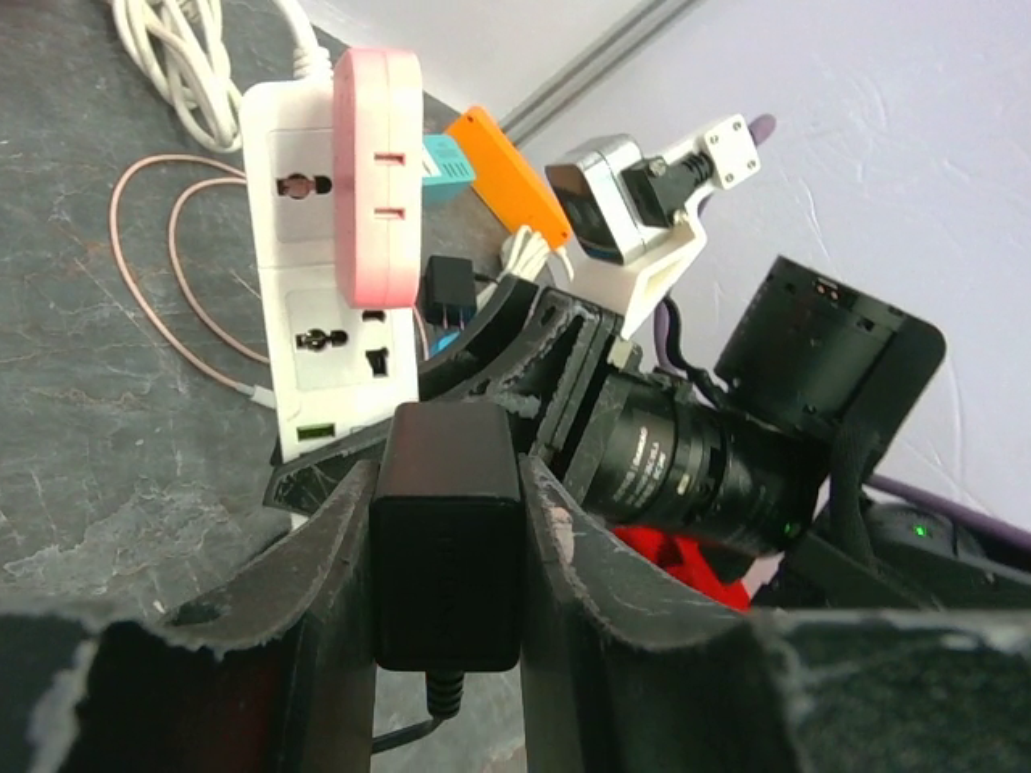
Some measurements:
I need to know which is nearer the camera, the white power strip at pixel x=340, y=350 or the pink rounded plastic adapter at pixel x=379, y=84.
pink rounded plastic adapter
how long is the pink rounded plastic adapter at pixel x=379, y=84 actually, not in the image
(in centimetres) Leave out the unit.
6.2
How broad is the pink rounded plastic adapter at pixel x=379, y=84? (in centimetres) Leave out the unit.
2.2
